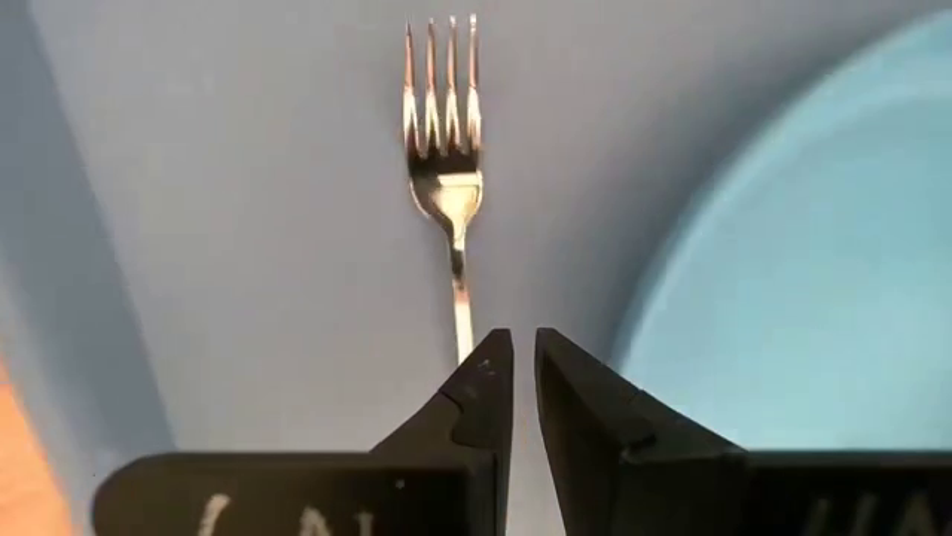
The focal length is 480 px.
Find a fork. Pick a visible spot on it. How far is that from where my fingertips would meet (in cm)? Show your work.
Where the fingertips would meet: at (524, 356), depth: about 11.0 cm
Fork: at (441, 163), depth: about 13.8 cm
Ahead = object depth - fingertip depth = 13.8 - 11.0 = 2.8 cm
Right of the fingertips: about -2.1 cm
Down from the fingertips: about -5.0 cm
Distance = sqrt(ahead^2 + right^2 + down^2) = sqrt(2.8^2 + (-2.1)^2 + (-5.0)^2) = 6.1 cm
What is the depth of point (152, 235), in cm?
13.2
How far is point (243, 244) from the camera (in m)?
0.138
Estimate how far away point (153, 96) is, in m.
0.122
